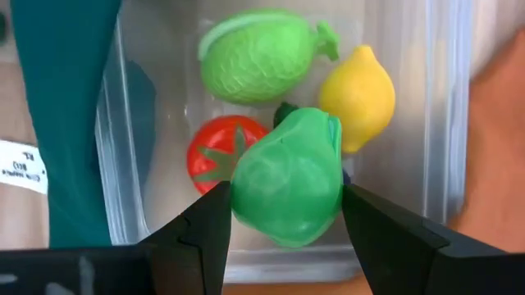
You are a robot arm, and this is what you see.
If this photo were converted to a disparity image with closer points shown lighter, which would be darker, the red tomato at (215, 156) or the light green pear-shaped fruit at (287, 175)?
the red tomato
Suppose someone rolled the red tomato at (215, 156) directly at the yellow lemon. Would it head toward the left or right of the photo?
right
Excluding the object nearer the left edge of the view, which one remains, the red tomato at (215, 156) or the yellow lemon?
the yellow lemon
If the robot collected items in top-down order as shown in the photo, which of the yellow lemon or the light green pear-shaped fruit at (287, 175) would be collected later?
the light green pear-shaped fruit
